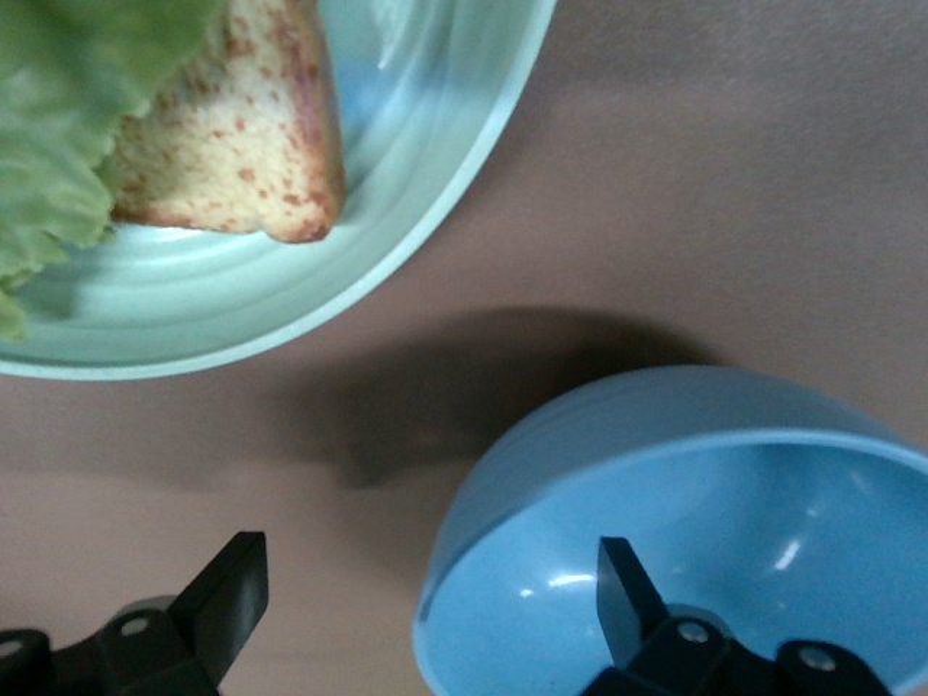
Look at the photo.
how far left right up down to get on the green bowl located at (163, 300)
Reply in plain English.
Correction is 6 cm left and 8 cm up.
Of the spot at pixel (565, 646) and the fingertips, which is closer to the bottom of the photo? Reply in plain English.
The spot at pixel (565, 646) is closer to the bottom edge than the fingertips.
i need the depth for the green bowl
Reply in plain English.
Somewhere near 13 cm.
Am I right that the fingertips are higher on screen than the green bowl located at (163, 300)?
No.
